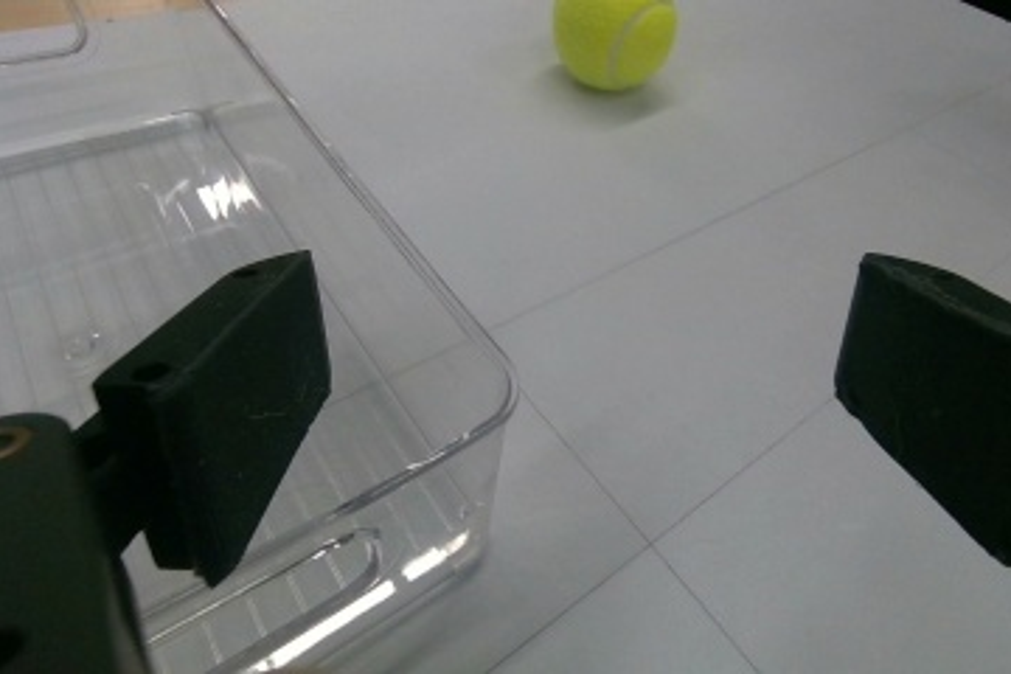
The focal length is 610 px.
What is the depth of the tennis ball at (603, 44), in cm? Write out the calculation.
Physical span ≈ 5.8 cm
Endpoints: (557, 44), (669, 44)
Span in the image = 669 − 557 = 112 px
Depth = focal length × physical span / span in the image = 610 × 5.8 / 112 = 31.6 cm
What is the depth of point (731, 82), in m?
0.37
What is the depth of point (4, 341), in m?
0.19
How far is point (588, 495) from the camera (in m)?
0.18
